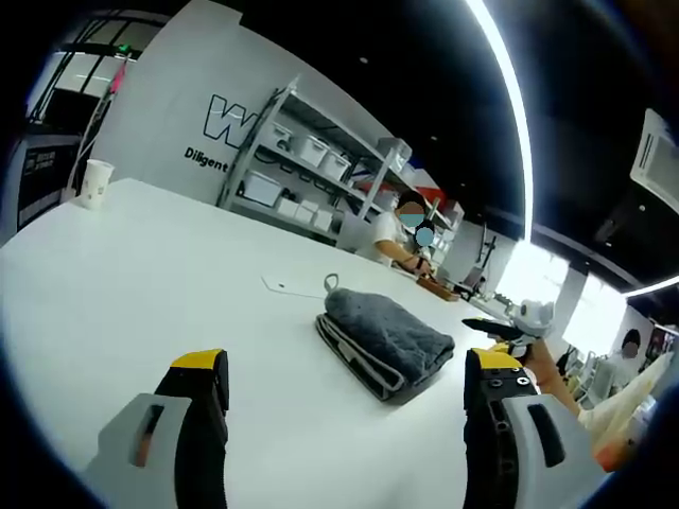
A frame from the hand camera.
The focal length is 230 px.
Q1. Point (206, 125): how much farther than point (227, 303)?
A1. by 4.9 ft

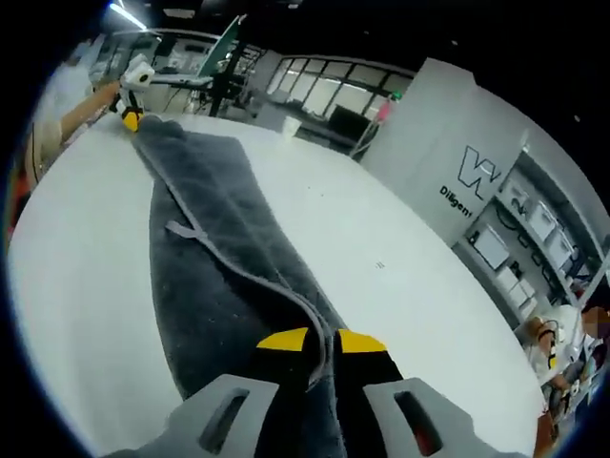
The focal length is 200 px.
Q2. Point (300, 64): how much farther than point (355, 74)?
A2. by 3.4 ft

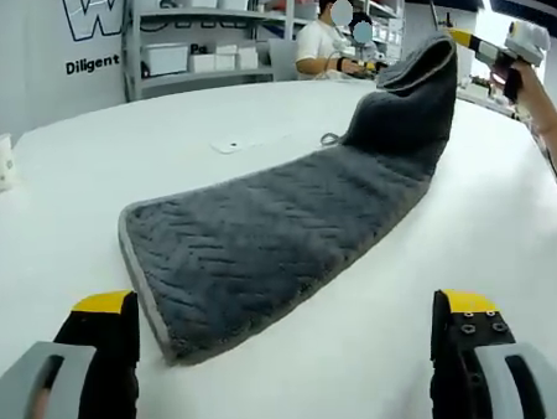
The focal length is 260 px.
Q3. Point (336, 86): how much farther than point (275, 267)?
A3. by 3.1 ft

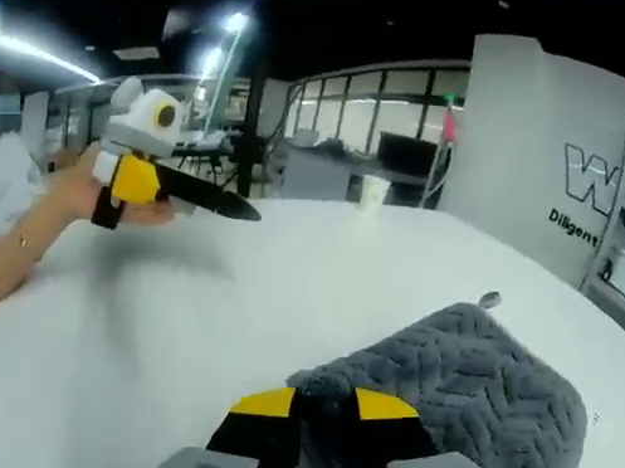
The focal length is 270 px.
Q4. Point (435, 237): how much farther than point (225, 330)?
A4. by 1.3 ft

